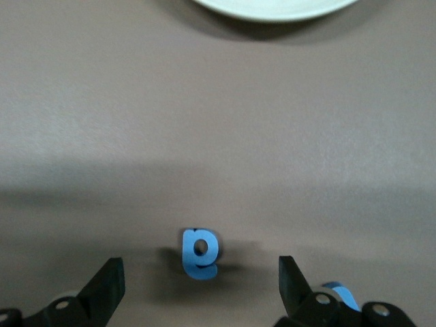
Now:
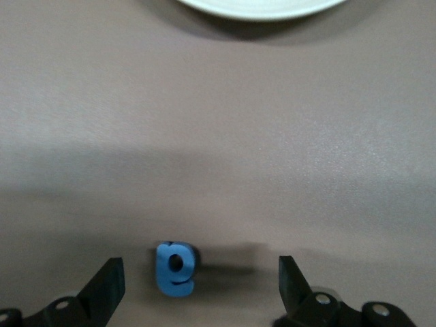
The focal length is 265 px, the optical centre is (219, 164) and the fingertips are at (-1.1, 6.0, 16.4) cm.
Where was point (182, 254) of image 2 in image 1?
[207, 239]
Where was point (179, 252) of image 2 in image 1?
[204, 237]
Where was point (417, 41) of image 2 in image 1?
[416, 40]
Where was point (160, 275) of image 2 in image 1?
[186, 258]
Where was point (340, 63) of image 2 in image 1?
[347, 62]
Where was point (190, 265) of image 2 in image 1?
[214, 249]
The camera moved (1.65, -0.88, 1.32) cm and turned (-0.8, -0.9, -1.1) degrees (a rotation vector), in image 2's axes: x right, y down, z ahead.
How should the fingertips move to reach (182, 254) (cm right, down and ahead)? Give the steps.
In image 1: (207, 239)
Lens distortion: small
Corrected for the turn = (207, 239) rotated by (0.8, 0.9, 1.1) degrees = (210, 235)
Shift in x = 210 - 182 = 28 px
Pixels from centre = 210 - 219 = -9 px
Depth = (focal length * move right - pixels from centre * move ahead) / shift = (265 * 1.65 - (-9) * 1.32) / 28 = (437.25 - (-11.88)) / 28 = 449.13 / 28 = 16.0 cm
Right of the camera = (x - centre x) * depth / focal length = (182 - 219) * 16.0 / 265 = -2.2 cm
Down from the camera = (y - centre y) * depth / focal length = (254 - 164) * 16.0 / 265 = 5.4 cm
Offset = (right, down, depth) - fingertips = (-2.2, 5.4, 16.0) - (-1.1, 6.0, 16.4) = (-1.1, -0.6, -0.4) cm
If I closed now, would that point be between the fingertips? yes
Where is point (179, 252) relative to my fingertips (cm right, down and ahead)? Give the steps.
In image 1: (204, 237)
Lens distortion: small
Corrected for the turn = (204, 237) rotated by (0.8, 0.9, 1.1) degrees = (207, 233)
Shift in x = 207 - 179 = 28 px
Pixels from centre = 207 - 219 = -12 px
Depth = (focal length * move right - pixels from centre * move ahead) / shift = (265 * 1.65 - (-12) * 1.32) / 28 = (437.25 - (-15.84)) / 28 = 453.09 / 28 = 16.2 cm
Right of the camera = (x - centre x) * depth / focal length = (179 - 219) * 16.2 / 265 = -2.4 cm
Down from the camera = (y - centre y) * depth / focal length = (252 - 164) * 16.2 / 265 = 5.4 cm
Offset = (right, down, depth) - fingertips = (-2.4, 5.4, 16.2) - (-1.1, 6.0, 16.4) = (-1.3, -0.6, -0.2) cm
If I closed now, would that point be between the fingertips? yes
